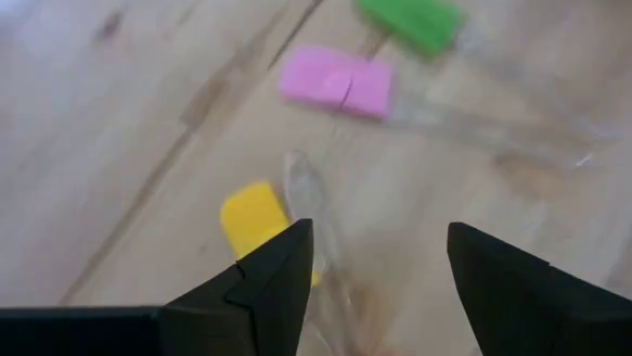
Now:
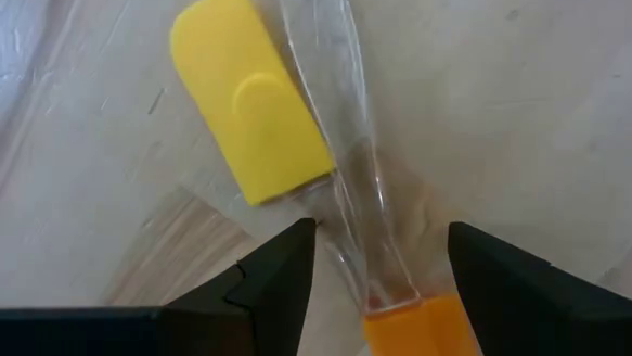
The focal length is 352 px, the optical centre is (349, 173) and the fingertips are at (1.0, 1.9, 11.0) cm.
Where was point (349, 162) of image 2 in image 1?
[327, 277]
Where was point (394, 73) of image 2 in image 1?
[350, 227]
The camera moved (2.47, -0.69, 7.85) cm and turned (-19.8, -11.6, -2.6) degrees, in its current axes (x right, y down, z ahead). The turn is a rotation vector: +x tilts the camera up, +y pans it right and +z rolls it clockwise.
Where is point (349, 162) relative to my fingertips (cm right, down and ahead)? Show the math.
Match in image 1: (327, 277)
Lens distortion: small
Corrected for the turn = (327, 277) rotated by (19.8, 11.6, 2.6) degrees = (397, 153)
Shift in x = 397 - 349 = 48 px
Pixels from centre = 397 - 349 = 48 px
Depth = (focal length × move right - pixels from centre × move ahead) / shift = (352 × 2.47 - 48 × 7.85) / 48 = (869.44 - 376.8) / 48 = 492.64 / 48 = 10.3 cm
Right of the camera = (x - centre x) × depth / focal length = (349 - 349) × 10.3 / 352 = 0.0 cm
Down from the camera = (y - centre y) × depth / focal length = (162 - 173) × 10.3 / 352 = -0.3 cm
From the fingertips = (right, down, depth) - fingertips = (0.0, -0.3, 10.3) - (1.0, 1.9, 11.0) = (-1.0, -2.2, -0.7) cm
Between the fingers? no
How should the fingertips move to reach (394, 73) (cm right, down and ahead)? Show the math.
Match in image 1: (350, 227)
Lens distortion: small
Corrected for the turn = (350, 227) rotated by (19.8, 11.6, 2.6) degrees = (424, 105)
Shift in y = 105 - 73 = 32 px
Pixels from centre = 105 - 173 = -68 px
Depth = (focal length × move down - pixels from centre × move ahead) / shift = (352 × (-0.69) - (-68) × 7.85) / 32 = (-242.88 - (-533.8)) / 32 = 290.92 / 32 = 9.1 cm
Right of the camera = (x - centre x) × depth / focal length = (394 - 349) × 9.1 / 352 = 1.2 cm
Down from the camera = (y - centre y) × depth / focal length = (73 - 173) × 9.1 / 352 = -2.6 cm
From the fingertips = (right, down, depth) - fingertips = (1.2, -2.6, 9.1) - (1.0, 1.9, 11.0) = (0.2, -4.5, -1.9) cm
Between the fingers? no
